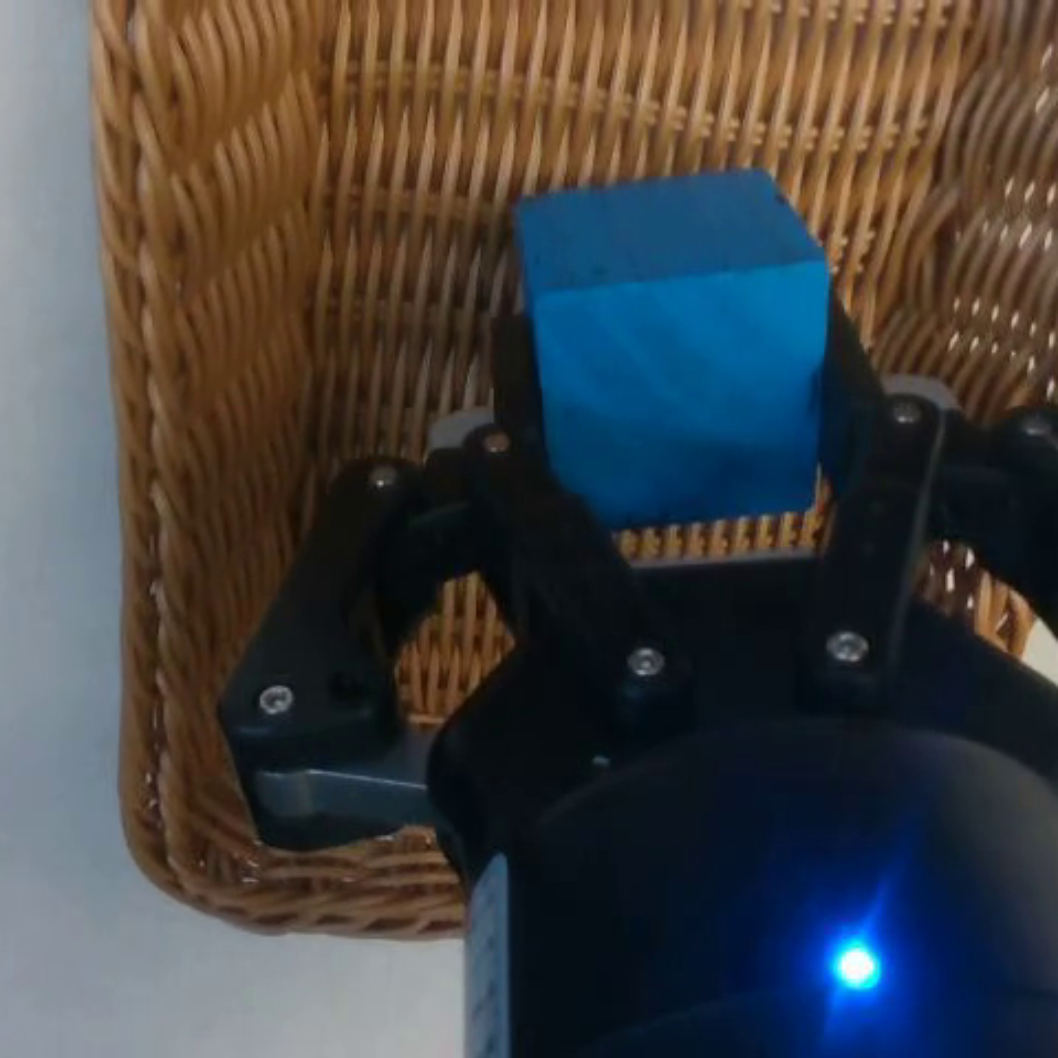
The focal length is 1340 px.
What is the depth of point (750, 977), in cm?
10.2
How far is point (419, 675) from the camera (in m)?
0.341
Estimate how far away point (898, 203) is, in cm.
28.0
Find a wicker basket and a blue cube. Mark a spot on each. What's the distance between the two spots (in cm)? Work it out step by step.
Wicker basket: pixel (314, 164), depth: about 27.3 cm
Blue cube: pixel (675, 292), depth: about 19.7 cm
Offset in the image plane: about 7.6 cm
Depth offset = 27.3 - 19.7 = 7.6 cm
Total distance = sqrt(offset in the image plane^2 + depth offset^2) = sqrt(7.6^2 + 7.6^2) = 10.7 cm
